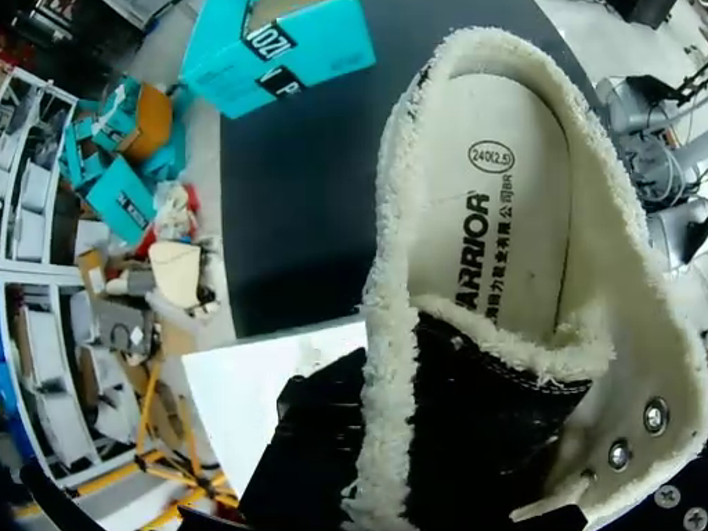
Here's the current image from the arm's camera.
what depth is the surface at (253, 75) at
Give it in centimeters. Close to 36.8 centimeters.
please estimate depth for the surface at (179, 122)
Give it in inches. 55.2 inches, roughly.
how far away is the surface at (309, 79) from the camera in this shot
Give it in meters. Approximately 0.410 meters.
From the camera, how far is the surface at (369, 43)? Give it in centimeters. It's roughly 35.3 centimeters from the lens.
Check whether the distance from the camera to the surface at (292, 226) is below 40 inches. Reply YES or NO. YES
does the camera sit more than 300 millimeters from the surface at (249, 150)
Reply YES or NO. YES
